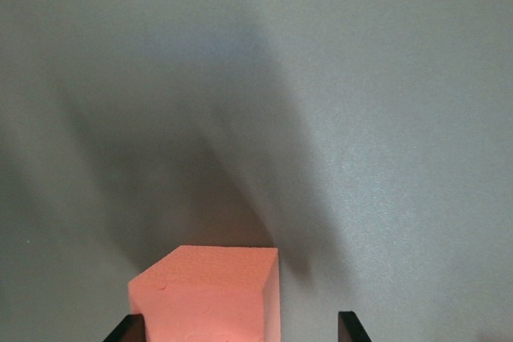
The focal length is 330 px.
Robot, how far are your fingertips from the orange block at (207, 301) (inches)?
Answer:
Roughly 1.4 inches
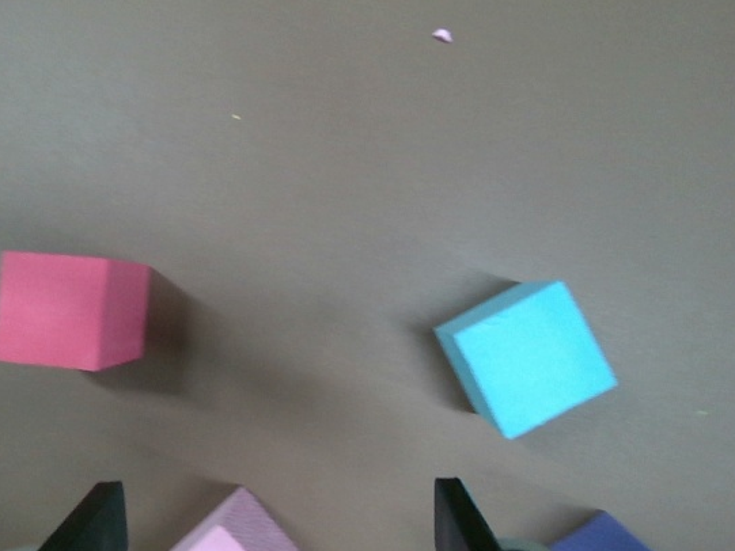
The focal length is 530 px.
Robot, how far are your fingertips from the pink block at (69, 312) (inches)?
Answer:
Roughly 6.6 inches
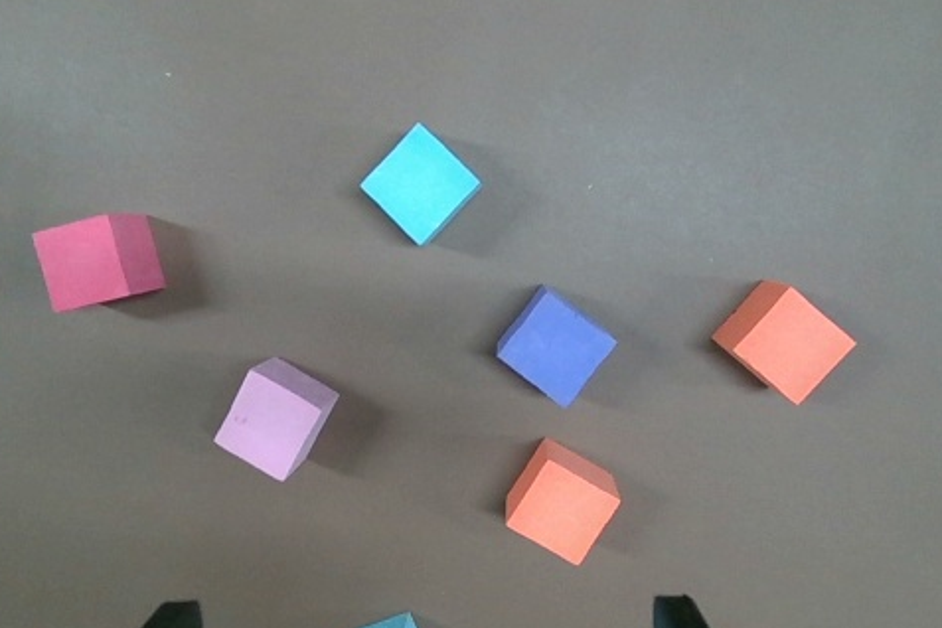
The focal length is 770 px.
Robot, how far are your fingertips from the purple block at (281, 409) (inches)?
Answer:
Roughly 16.0 inches
